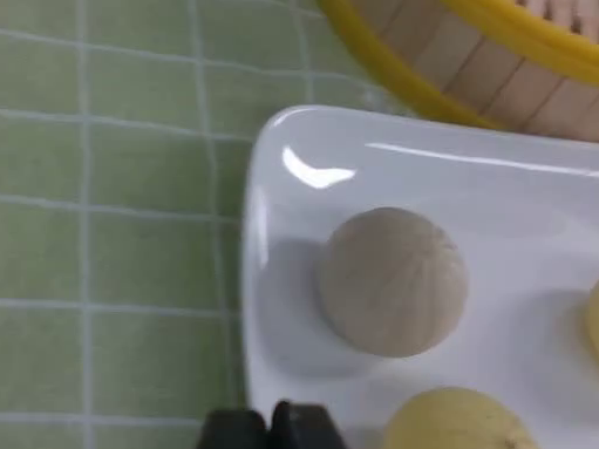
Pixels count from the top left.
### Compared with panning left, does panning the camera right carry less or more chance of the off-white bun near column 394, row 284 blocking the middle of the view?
more

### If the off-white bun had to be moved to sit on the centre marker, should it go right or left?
left

